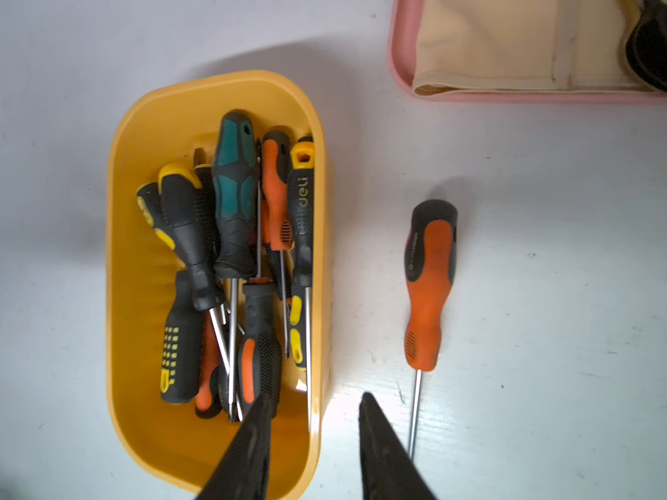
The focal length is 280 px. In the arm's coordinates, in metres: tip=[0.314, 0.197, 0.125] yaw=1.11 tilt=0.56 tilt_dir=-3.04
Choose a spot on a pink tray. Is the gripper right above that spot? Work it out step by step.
Pink tray: pixel (406, 19)
Spot straight below the gripper: (362, 323)
Gap right in the picture ≈ 0.029 m
Gap up in the picture ≈ 0.198 m
Picture right, in the arm's axes = (cos(yaw), sin(yaw)) = (cos(1.11), sin(1.11)) = (0.445, 0.896)
Picture up, in the arm's axes = (-sin(yaw), cos(yaw)) = (-0.896, 0.445)
Move = gap right · picture right + gap up · picture up = 0.029 · (0.445, 0.896) + 0.198 · (-0.896, 0.445) = (-0.165, 0.114) m
Goal = tip + move = (0.314, 0.197) + (-0.165, 0.114) = (0.149, 0.311) m
Distance to move = √((-0.165)² + 0.114²) = 0.201 m
Lined up (within 0.02 m)? 0.201 ≥ 0.02, so no
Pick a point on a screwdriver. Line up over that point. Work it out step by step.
Screwdriver: pixel (233, 169)
Spot straight below the gripper: (362, 323)
Gap right in the picture ≈ -0.079 m
Gap up in the picture ≈ 0.099 m
Picture right, in the arm's axes = (cos(yaw), sin(yaw)) = (cos(1.11), sin(1.11)) = (0.445, 0.896)
Picture up, in the arm's axes = (-sin(yaw), cos(yaw)) = (-0.896, 0.445)
Move = gap right · picture right + gap up · picture up = -0.079 · (0.445, 0.896) + 0.099 · (-0.896, 0.445) = (-0.124, -0.027) m
Goal = tip + move = (0.314, 0.197) + (-0.124, -0.027) = (0.190, 0.170) m
Distance to move = √((-0.124)² + (-0.027)²) = 0.127 m
Already lined up (within 0.02 m)? 0.127 ≥ 0.02, so no
